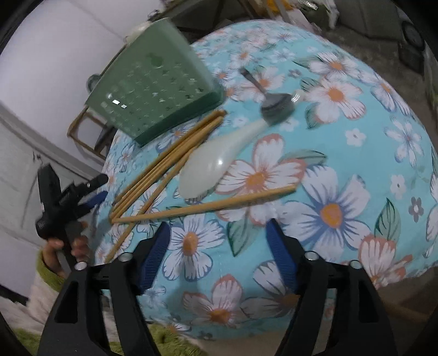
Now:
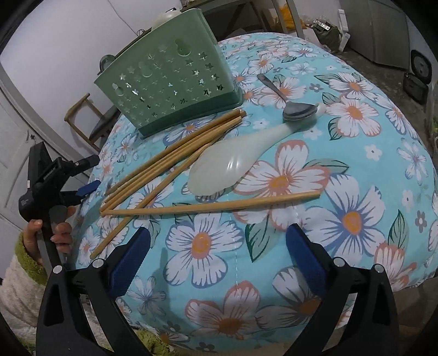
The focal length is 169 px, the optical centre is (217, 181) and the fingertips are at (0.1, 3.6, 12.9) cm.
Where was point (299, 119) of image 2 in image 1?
[275, 111]
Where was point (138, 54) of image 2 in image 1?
[118, 73]
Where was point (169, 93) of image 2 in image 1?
[154, 103]
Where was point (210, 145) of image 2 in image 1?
[195, 149]
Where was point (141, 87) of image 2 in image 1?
[127, 102]
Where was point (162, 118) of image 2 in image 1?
[153, 127]
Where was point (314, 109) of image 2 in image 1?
[290, 98]
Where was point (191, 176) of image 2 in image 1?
[181, 180]
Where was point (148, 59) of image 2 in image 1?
[128, 76]
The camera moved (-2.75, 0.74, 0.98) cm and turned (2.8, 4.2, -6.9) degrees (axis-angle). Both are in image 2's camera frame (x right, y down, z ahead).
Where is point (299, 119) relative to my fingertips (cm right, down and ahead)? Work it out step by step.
In image 1: (275, 111)
Lens distortion: too large to triangulate
Depth by eye ≈ 14.2 cm
Right of the camera ≈ 8.0 cm
Down from the camera ≈ -6.1 cm
Offset = (right, down, depth) - fingertips = (8.0, -6.1, 14.2) - (0.1, 3.6, 12.9) = (7.9, -9.7, 1.3) cm
Between the fingers? no
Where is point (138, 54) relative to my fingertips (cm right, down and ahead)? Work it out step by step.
In image 1: (118, 73)
Lens distortion: too large to triangulate
Depth by eye ≈ 14.6 cm
Right of the camera ≈ -9.7 cm
Down from the camera ≈ -15.6 cm
Offset = (right, down, depth) - fingertips = (-9.7, -15.6, 14.6) - (0.1, 3.6, 12.9) = (-9.8, -19.2, 1.7) cm
Between the fingers? no
